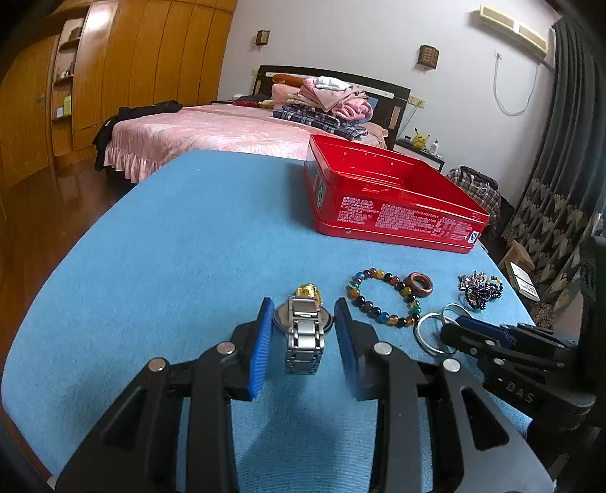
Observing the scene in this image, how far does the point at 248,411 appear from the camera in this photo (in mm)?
98

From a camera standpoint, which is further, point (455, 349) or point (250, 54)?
point (250, 54)

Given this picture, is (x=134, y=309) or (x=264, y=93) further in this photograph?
(x=264, y=93)

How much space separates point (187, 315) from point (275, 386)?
73mm

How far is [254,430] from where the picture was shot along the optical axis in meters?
0.090

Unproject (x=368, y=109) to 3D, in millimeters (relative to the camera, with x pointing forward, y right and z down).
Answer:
(1279, 417, -903)

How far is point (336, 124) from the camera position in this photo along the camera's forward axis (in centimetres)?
123.5

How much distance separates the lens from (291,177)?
0.362 metres

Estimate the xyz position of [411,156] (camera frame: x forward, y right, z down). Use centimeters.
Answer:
(175.8, 92.8, -80.2)

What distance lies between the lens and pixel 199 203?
0.250 meters

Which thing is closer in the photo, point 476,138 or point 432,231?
point 432,231

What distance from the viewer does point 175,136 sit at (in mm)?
708

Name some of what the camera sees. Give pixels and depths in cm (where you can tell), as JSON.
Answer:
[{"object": "gold pendant", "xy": [309, 291]}, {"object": "pink bed", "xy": [212, 128]}, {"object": "silver metal watch", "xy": [303, 334], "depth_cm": 9.5}, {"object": "blue cloth table", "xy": [170, 247], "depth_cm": 18.4}]

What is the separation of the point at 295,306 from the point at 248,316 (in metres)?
0.053

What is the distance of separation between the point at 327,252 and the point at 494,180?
7.683 feet

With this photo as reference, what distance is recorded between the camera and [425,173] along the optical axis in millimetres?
400

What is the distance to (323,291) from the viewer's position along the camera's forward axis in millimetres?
180

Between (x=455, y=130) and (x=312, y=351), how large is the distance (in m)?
2.496
